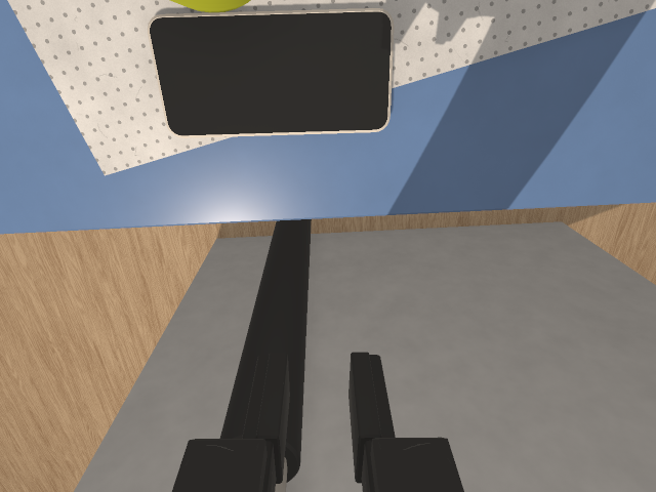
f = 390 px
**Question:** What is the two-direction offset between the gripper axis and the phone near <274, 72>?
(a) left by 3 cm, down by 8 cm
(b) right by 3 cm, down by 8 cm
(c) left by 3 cm, up by 8 cm
(d) right by 3 cm, up by 8 cm
**Answer:** c

**Question:** Which way, up or down in the wrist camera picture, should the jaws move so they point straight at the spot at <57, 88>?
(a) up
(b) down
**Answer:** a

**Question:** Tell me the sideways offset of the spot at <10, 47> relative to the end effector.
(a) right by 20 cm
(b) left by 20 cm
**Answer:** b

**Question:** Compute the up-down displacement of the spot at <10, 47> from the gripper's pointing axis in the tool frame.
(a) down by 9 cm
(b) up by 9 cm
**Answer:** b

**Question:** How far is the spot at <54, 134> from the end effector fingertips?
(a) 27 cm
(b) 14 cm
**Answer:** a

**Question:** Say whether the spot at <57, 88> is left of the gripper.
(a) No
(b) Yes
**Answer:** b

**Question:** How far into the scene is the phone near <274, 72>, counting from the camera?
(a) 8 cm
(b) 25 cm
(c) 14 cm
(d) 45 cm
**Answer:** b

**Question:** How far ahead along the tool axis is the spot at <57, 88> from the TCP?
(a) 19 cm
(b) 39 cm
(c) 9 cm
(d) 5 cm
**Answer:** a

